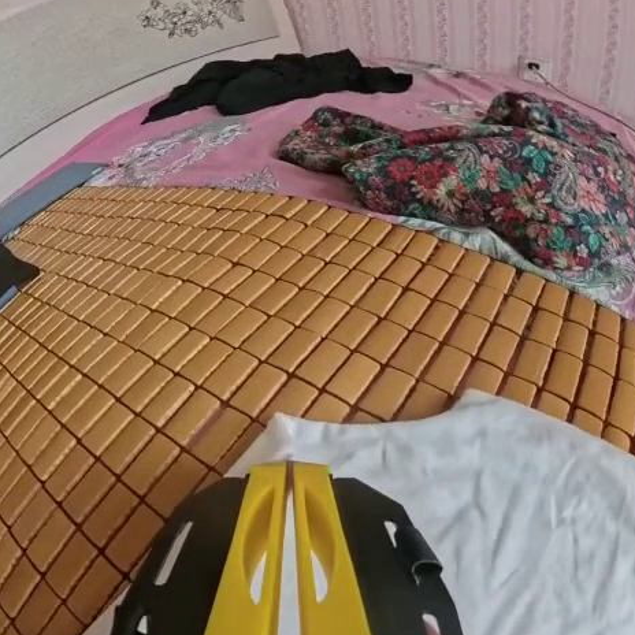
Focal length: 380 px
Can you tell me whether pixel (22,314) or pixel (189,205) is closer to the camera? Pixel (22,314).
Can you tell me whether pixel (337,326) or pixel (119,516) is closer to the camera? Pixel (119,516).
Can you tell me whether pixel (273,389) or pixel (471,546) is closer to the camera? Pixel (471,546).
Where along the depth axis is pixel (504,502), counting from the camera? About 0.169 meters.
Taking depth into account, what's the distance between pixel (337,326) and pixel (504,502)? About 0.159 meters.
